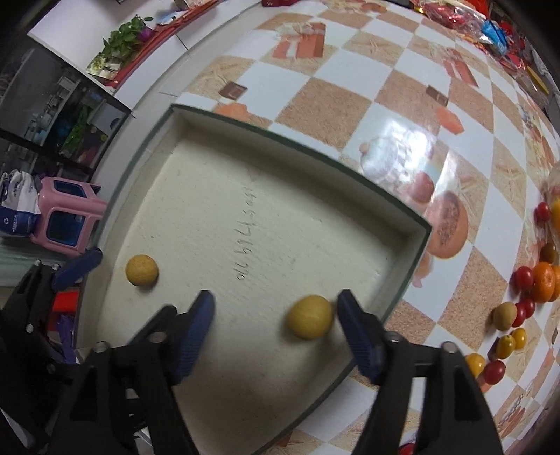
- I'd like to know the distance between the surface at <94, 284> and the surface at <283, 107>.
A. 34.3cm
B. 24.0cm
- B
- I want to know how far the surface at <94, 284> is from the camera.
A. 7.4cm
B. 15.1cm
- B
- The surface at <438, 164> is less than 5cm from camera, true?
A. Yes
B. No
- B
